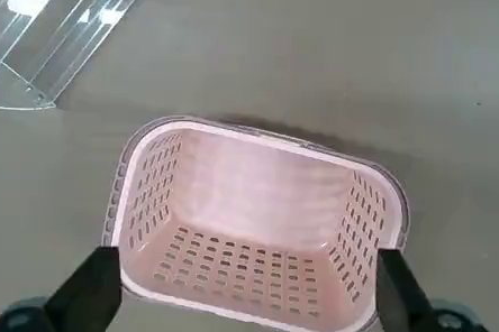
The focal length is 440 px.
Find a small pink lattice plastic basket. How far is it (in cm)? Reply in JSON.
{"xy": [238, 222], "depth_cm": 61.1}
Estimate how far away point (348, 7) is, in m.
0.59
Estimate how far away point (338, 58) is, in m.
0.60
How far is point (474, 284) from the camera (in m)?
0.63
